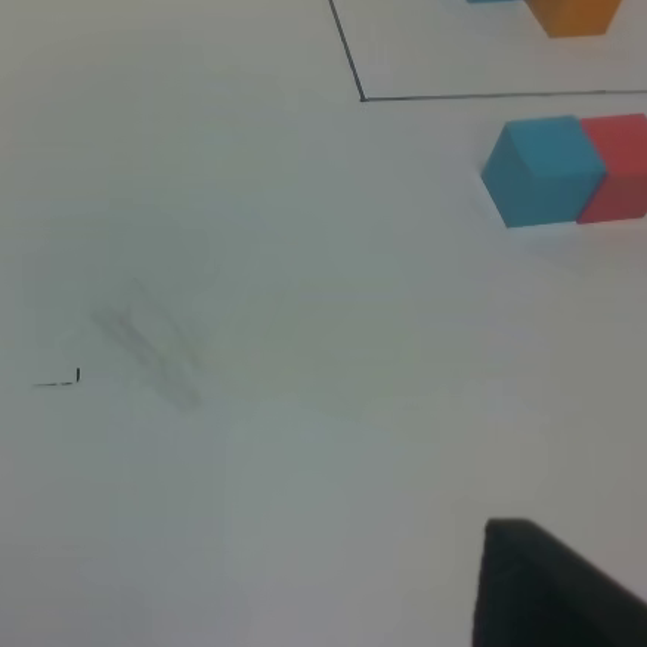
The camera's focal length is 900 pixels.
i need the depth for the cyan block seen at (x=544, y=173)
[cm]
43.1 centimetres.
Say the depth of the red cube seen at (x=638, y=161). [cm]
43.8 centimetres.
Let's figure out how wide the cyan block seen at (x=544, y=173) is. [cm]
5.7 centimetres.
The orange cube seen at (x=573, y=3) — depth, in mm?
534 millimetres.
